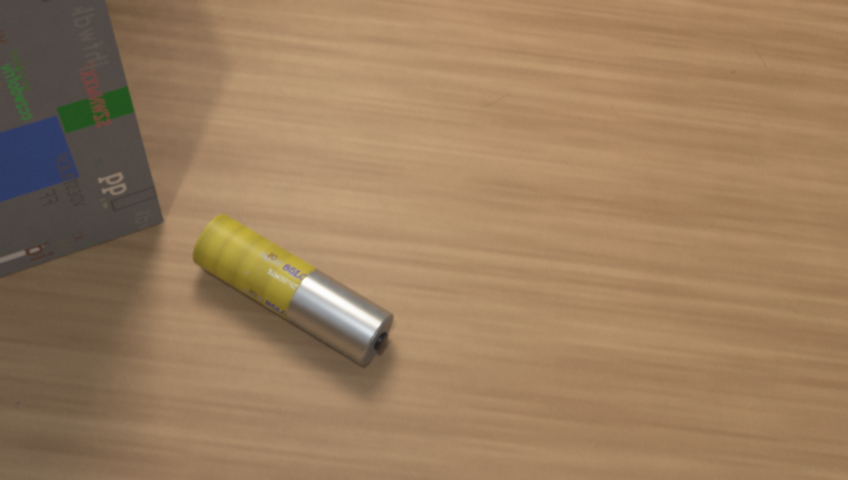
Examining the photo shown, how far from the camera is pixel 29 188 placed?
24.9 cm

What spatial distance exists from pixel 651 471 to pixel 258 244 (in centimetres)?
10.8

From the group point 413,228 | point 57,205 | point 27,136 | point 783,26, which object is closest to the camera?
point 27,136

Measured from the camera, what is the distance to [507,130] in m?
0.31

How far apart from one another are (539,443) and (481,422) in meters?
0.01

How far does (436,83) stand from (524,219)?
4.9 cm

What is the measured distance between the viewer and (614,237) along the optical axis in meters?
0.29

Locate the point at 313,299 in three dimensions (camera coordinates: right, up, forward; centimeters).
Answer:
(-2.6, -1.4, 26.1)

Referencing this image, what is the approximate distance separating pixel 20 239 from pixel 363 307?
0.08 m

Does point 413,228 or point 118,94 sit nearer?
point 118,94

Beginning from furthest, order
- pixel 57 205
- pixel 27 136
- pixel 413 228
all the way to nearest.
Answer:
pixel 413 228
pixel 57 205
pixel 27 136

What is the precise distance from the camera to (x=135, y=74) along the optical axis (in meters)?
0.31

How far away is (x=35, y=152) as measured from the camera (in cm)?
23.9

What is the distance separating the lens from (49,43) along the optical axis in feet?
0.70

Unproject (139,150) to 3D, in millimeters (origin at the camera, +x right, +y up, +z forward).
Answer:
(-65, 21, 255)

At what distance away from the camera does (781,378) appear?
0.28m

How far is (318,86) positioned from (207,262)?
67mm

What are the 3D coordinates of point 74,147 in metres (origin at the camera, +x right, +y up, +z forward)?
(-0.077, 0.020, 0.244)

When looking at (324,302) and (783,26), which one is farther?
(783,26)

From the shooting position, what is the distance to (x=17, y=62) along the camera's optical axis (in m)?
0.21

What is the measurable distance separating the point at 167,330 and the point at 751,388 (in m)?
0.14

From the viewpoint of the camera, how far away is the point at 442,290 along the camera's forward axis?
11.04 inches
